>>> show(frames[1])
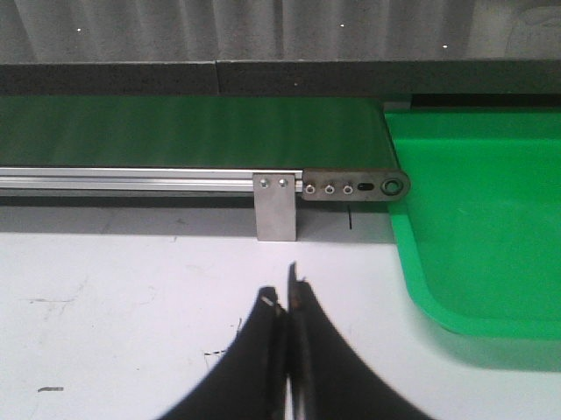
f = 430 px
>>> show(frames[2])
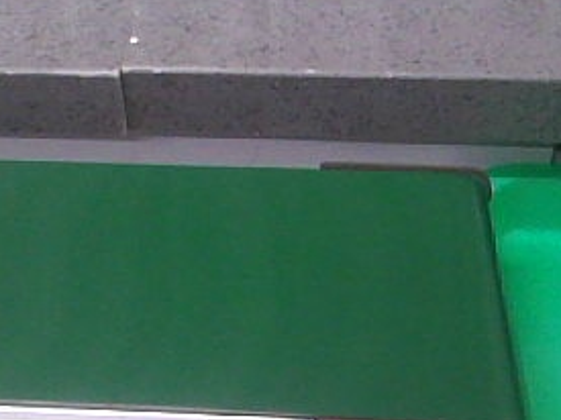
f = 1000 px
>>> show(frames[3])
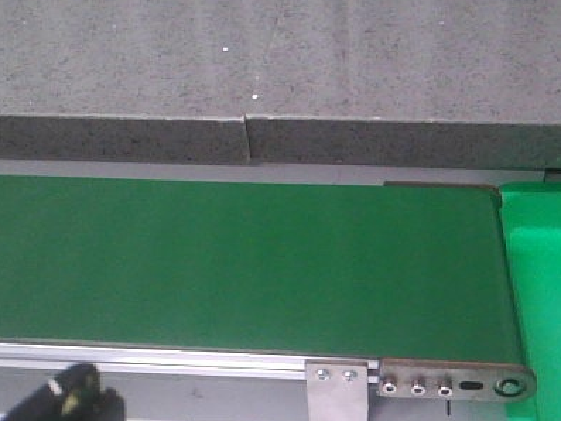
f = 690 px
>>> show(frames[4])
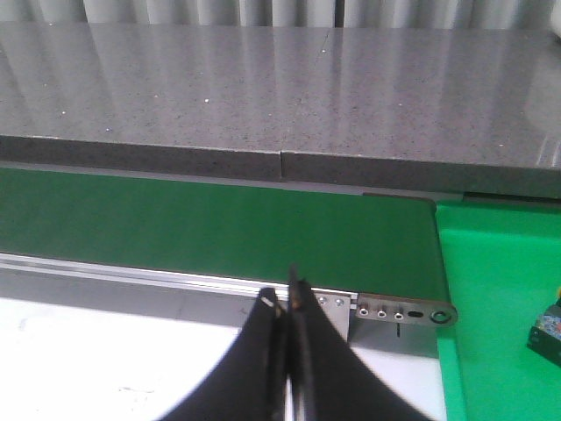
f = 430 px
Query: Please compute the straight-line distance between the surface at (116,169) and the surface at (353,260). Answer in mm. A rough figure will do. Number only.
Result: 357
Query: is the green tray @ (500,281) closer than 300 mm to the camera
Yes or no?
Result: no
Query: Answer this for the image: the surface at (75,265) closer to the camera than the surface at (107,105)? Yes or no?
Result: yes
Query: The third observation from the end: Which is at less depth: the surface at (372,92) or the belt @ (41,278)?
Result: belt @ (41,278)
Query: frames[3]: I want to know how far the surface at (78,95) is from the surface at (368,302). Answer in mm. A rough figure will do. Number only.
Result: 291
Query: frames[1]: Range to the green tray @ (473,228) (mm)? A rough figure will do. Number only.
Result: 375
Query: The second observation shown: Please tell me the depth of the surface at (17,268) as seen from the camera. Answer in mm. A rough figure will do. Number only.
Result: 425
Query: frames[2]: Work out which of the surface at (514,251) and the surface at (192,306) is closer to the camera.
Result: surface at (192,306)
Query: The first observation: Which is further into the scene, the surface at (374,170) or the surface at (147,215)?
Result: surface at (147,215)
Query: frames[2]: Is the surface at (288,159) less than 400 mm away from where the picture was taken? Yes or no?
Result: no
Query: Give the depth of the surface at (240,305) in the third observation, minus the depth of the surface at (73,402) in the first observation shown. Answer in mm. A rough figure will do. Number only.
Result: 143
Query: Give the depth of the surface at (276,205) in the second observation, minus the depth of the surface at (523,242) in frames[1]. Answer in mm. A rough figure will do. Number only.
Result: 99
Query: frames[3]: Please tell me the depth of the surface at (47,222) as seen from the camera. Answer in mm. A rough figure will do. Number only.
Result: 467
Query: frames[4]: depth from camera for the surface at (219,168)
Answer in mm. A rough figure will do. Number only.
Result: 556
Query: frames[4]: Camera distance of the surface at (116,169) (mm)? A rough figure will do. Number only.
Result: 588
